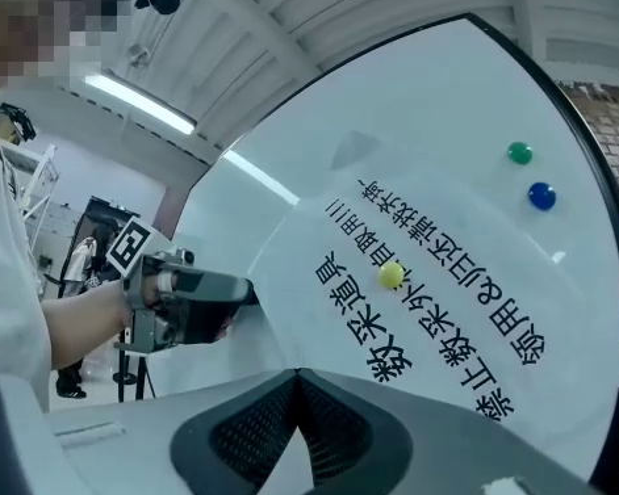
How much distance separates the camera from point (141, 234)?
A: 1504 millimetres
B: 776 millimetres
C: 400 millimetres
D: 206 millimetres
Answer:
D
Estimate the real-world distance between point (172, 116) and the paper at (434, 296).
A: 3910 millimetres
B: 1950 millimetres
Answer:
B
What depth does the camera see the paper at (434, 296) at?
A: 113 millimetres
B: 56 millimetres
Answer:
A
Find the distance between point (259, 104) and the camera.
A: 1500 millimetres
B: 622 millimetres
C: 966 millimetres
Answer:
A
Guess how far point (172, 116) is from the lens.
A: 4916 millimetres
B: 2495 millimetres
C: 642 millimetres
D: 1266 millimetres
Answer:
D
